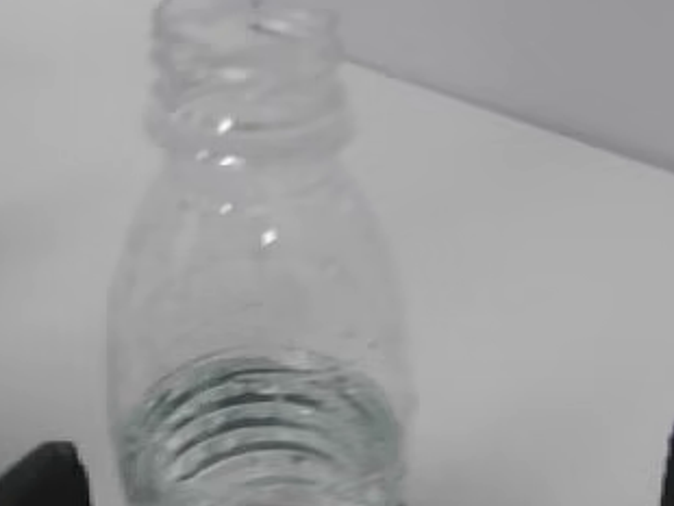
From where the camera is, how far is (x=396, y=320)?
0.402m

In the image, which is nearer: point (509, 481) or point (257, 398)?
point (257, 398)

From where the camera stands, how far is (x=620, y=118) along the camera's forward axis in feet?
1.759

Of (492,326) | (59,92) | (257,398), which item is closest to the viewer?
(257,398)

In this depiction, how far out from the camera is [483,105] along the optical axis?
587 millimetres

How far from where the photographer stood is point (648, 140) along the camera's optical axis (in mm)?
532

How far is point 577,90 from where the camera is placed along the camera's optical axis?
546mm

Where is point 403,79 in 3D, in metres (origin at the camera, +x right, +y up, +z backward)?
(0.038, 0.100, -0.615)

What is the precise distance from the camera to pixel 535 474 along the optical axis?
33.5 centimetres

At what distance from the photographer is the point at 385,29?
0.606m

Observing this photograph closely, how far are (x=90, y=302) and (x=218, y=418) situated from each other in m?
0.227

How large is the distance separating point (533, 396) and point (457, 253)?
0.320 ft

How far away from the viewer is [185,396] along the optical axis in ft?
0.639

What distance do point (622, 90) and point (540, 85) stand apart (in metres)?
0.047

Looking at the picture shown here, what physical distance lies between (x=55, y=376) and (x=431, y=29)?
0.311 metres

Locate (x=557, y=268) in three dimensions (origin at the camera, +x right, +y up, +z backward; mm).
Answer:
(93, -6, -444)

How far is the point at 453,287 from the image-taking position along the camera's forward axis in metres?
0.428

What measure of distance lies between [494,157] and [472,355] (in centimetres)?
16.8

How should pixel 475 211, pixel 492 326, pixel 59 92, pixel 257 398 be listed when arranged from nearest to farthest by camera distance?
pixel 257 398 < pixel 492 326 < pixel 475 211 < pixel 59 92

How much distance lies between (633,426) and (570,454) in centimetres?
2.9

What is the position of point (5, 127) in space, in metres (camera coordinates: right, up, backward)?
(-0.161, 0.061, -0.532)

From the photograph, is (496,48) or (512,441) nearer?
(512,441)
